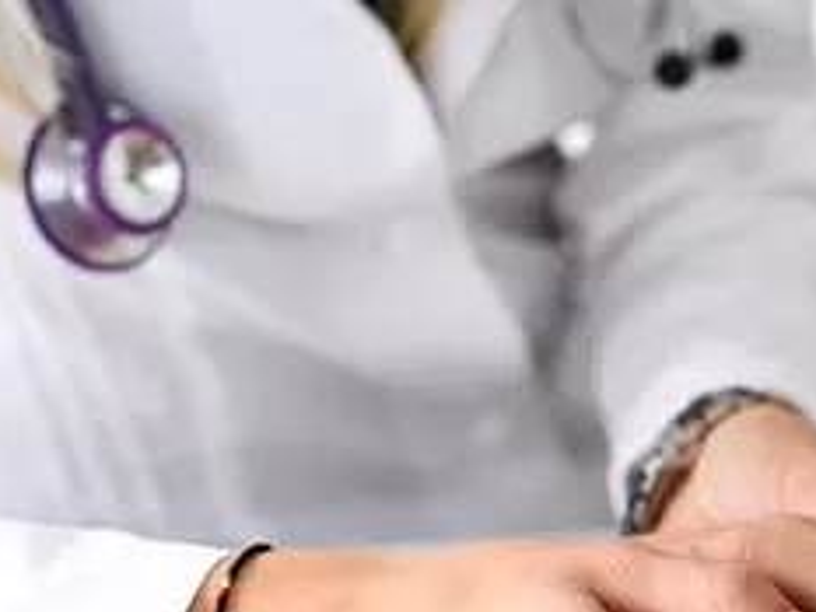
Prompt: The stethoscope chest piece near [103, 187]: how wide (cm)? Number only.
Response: 4.4

